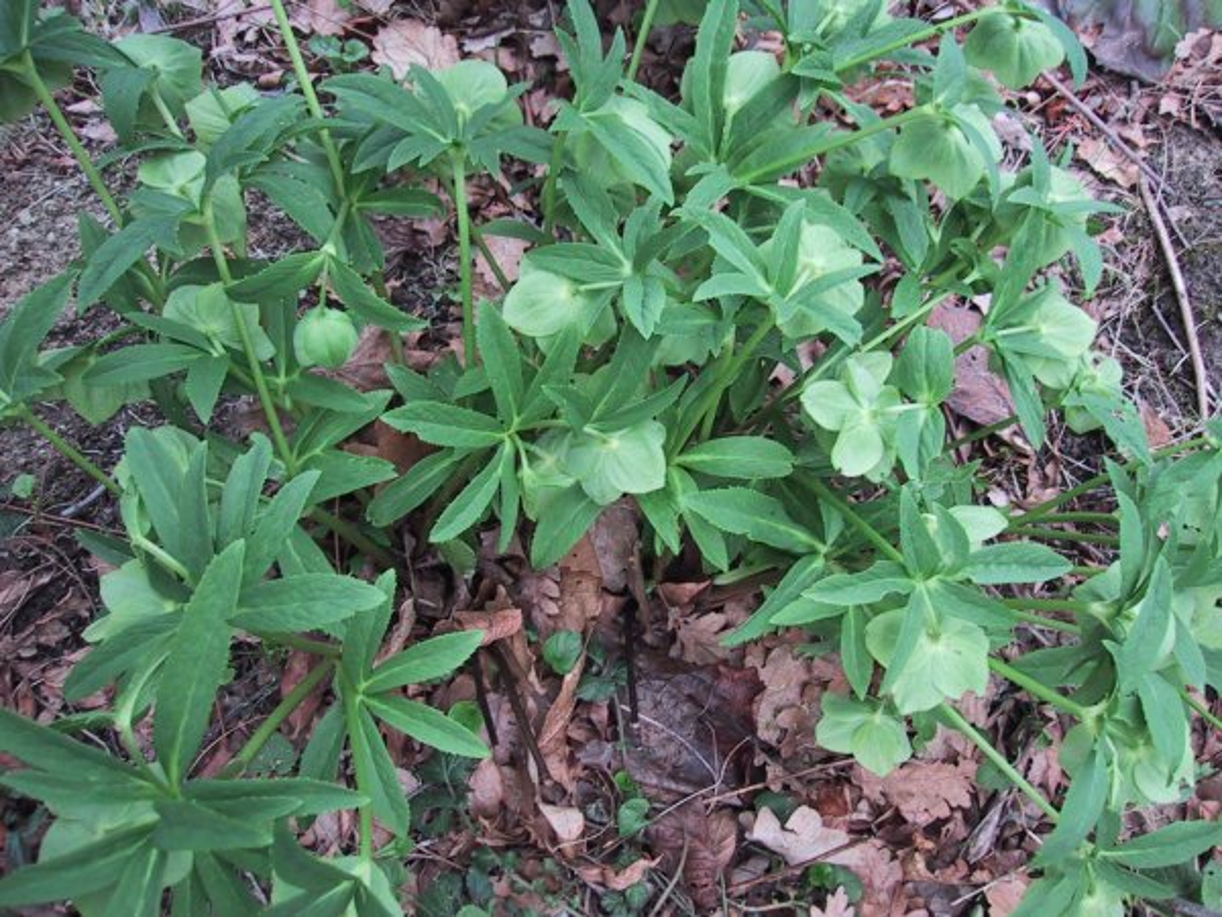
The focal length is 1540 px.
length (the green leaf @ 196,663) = 9.0 cm
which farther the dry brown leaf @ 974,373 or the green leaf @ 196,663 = the dry brown leaf
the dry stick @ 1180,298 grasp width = 0.7 cm
